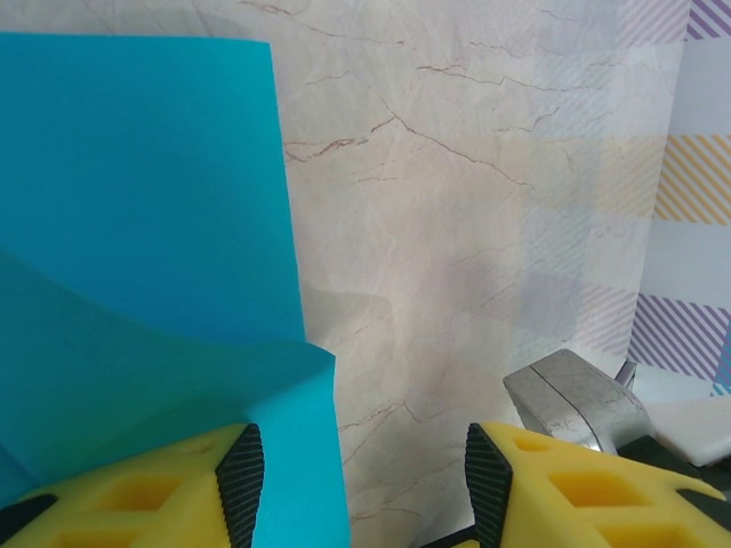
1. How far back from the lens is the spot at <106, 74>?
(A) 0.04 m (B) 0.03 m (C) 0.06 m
(C) 0.06 m
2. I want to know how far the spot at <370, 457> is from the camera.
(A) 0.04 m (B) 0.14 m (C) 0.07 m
(B) 0.14 m
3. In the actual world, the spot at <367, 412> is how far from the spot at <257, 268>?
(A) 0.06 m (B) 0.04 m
(A) 0.06 m
